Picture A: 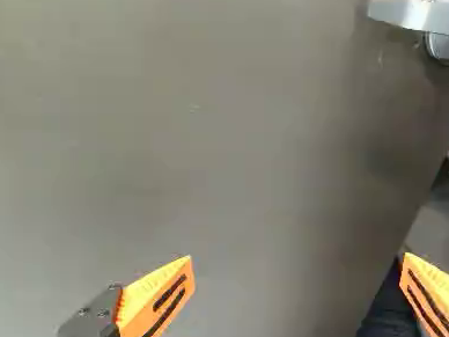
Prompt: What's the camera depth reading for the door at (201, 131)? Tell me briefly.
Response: 31.8 centimeters or so.

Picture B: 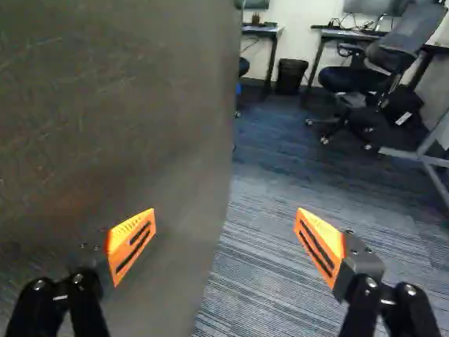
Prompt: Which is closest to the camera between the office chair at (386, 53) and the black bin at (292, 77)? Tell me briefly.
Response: It looks like the office chair is nearer.

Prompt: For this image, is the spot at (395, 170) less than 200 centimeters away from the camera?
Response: Yes.

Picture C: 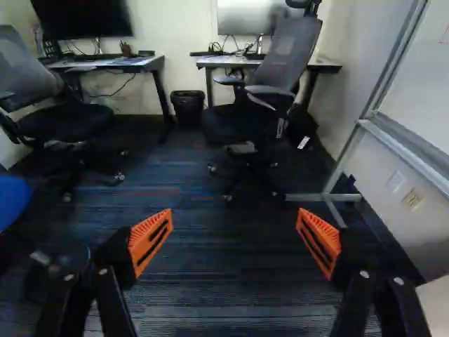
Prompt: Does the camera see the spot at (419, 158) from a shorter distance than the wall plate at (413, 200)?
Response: Yes.

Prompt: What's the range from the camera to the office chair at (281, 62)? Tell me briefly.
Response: That's 91.8 centimeters.

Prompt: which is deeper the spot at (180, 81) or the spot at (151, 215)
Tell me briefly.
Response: The spot at (180, 81), by depth.

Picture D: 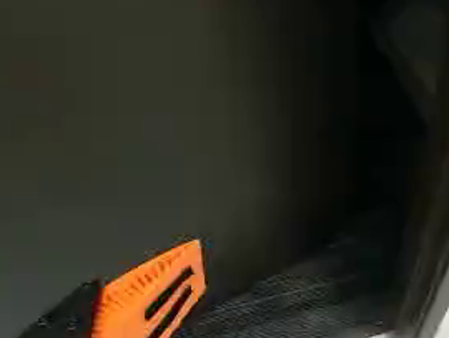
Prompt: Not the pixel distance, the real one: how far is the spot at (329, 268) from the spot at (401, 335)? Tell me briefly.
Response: 29.0 centimeters or so.

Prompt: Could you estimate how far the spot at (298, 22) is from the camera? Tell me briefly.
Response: The spot at (298, 22) sits about 57.4 centimeters away.

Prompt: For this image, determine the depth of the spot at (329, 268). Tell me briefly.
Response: 101.7 centimeters from the camera.

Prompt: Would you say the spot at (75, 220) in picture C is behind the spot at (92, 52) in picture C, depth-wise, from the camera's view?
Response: No.

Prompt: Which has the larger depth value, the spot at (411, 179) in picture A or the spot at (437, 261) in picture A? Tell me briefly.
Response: The more distant is the spot at (437, 261) in picture A.

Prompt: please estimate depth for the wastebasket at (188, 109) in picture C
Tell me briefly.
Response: Somewhere near 190.6 centimeters.

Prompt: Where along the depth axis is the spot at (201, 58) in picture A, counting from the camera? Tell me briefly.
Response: It's 28.2 centimeters away.

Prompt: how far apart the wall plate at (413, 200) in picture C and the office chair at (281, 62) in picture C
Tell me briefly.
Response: 100.3 centimeters

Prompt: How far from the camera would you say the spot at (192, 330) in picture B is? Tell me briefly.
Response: Roughly 71.3 centimeters from the viewpoint.

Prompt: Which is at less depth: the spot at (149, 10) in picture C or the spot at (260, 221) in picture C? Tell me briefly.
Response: Pretty sure it's the spot at (260, 221) in picture C.

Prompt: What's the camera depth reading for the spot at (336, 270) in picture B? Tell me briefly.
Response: The camera is 12.0 centimeters from the spot at (336, 270) in picture B.

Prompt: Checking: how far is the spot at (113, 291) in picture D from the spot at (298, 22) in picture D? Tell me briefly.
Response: Roughly 51.3 centimeters.

